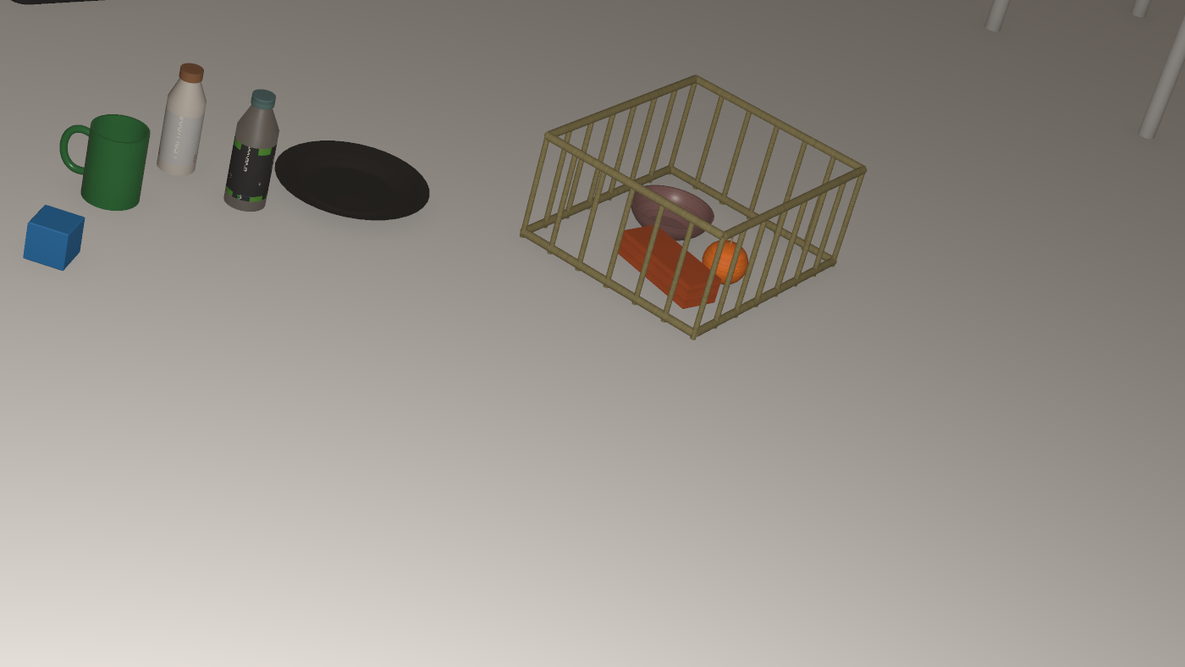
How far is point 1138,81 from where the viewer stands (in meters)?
4.26

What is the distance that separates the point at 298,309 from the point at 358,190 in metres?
0.32

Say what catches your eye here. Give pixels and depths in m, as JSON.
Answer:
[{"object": "block", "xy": [53, 237], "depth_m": 2.942}]

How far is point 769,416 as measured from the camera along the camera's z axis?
3.06 m

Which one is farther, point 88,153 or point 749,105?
point 749,105

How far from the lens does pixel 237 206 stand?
3.18 meters

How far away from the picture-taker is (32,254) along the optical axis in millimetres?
2960

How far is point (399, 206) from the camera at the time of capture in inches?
128.77

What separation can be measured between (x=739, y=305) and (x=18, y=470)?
3.358ft

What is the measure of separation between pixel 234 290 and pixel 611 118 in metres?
0.60

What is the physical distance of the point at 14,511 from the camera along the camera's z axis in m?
2.56

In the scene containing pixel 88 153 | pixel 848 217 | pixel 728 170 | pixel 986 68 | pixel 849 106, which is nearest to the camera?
pixel 88 153

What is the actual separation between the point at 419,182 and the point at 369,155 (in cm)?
8.8

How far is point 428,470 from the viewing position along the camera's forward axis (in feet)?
9.16

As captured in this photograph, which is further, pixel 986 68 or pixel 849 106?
pixel 986 68

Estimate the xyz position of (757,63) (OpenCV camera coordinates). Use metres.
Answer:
(0.263, -0.428, 3.952)

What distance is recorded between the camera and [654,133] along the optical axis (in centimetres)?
365.3

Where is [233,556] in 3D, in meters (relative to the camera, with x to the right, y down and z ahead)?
(-0.372, 0.231, 2.579)
